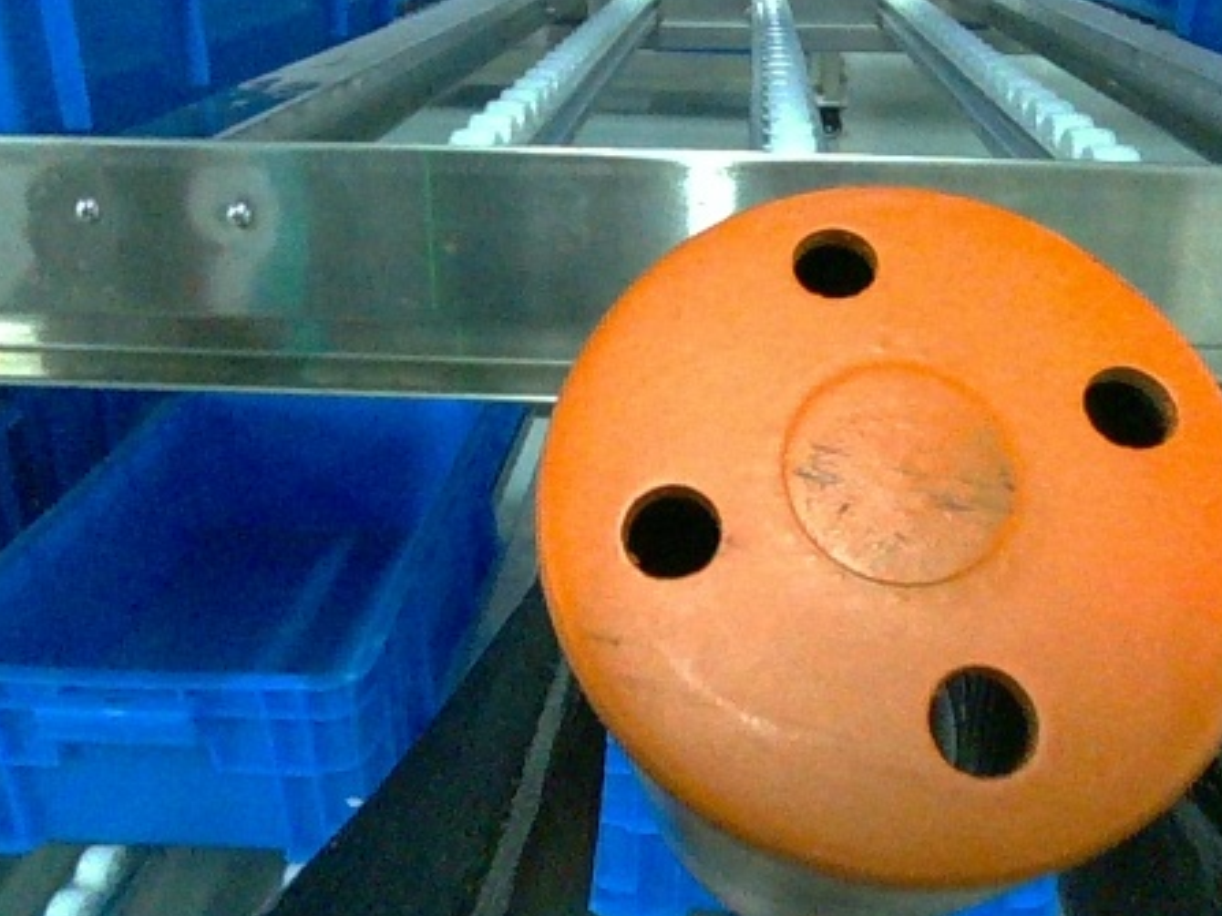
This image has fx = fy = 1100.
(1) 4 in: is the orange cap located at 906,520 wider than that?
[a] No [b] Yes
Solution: a
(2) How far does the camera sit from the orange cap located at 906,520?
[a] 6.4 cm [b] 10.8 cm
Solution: a
